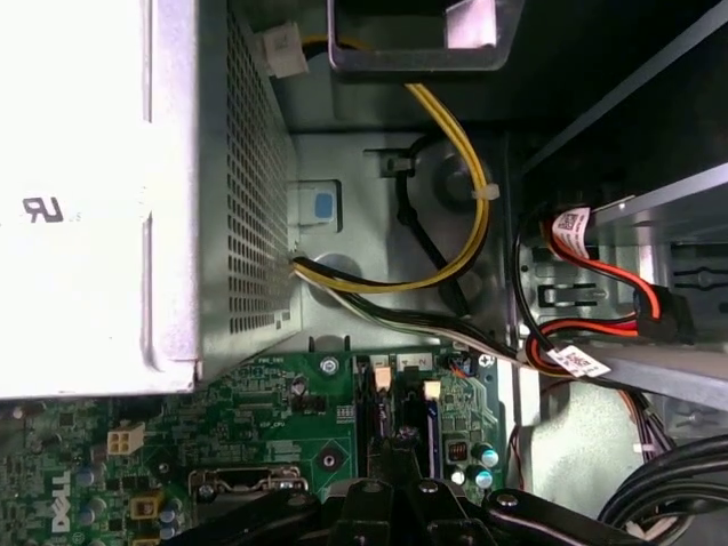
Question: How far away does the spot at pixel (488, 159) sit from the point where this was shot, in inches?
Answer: Around 9.0 in.

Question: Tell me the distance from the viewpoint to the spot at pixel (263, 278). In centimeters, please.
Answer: Roughly 12.8 cm.

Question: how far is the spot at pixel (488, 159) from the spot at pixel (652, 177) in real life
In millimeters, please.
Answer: approx 105 mm

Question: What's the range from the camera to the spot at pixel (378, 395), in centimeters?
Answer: I'd estimate 20.0 cm.

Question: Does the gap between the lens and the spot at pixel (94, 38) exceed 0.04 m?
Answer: Yep.

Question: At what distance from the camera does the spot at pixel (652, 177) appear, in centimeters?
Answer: 12.9 cm or so.

